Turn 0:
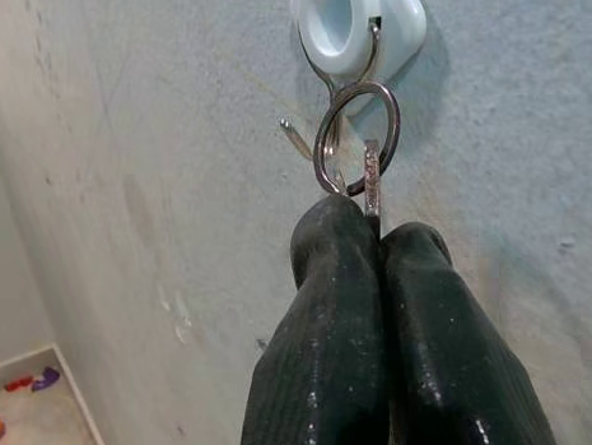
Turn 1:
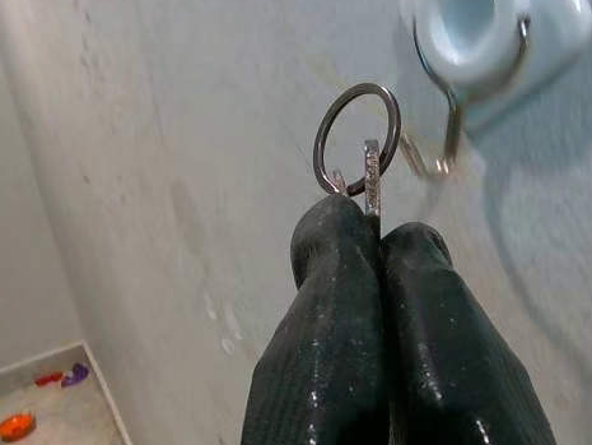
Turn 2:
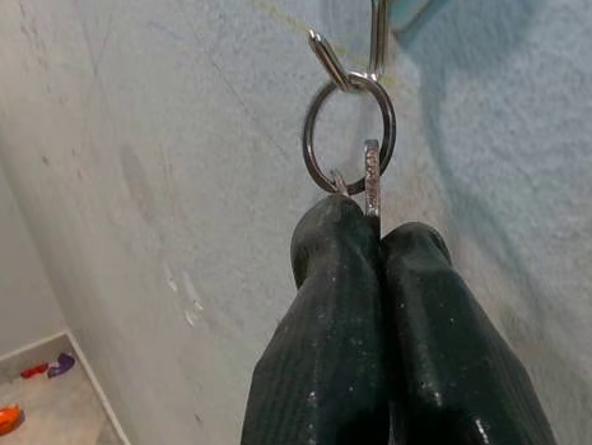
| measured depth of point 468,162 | 11.4 cm. |
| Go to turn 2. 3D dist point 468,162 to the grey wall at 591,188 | 2.9 cm. |
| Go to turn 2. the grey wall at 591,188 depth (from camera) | 9.1 cm. |
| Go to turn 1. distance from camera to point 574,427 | 13.3 cm. |
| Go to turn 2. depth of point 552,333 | 10.9 cm. |
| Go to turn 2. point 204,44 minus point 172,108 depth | -5.2 cm. |
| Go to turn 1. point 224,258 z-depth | 33.1 cm. |
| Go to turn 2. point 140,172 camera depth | 33.8 cm. |
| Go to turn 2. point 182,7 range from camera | 20.8 cm. |
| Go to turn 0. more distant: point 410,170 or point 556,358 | Point 410,170. |
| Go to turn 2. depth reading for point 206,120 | 22.5 cm. |
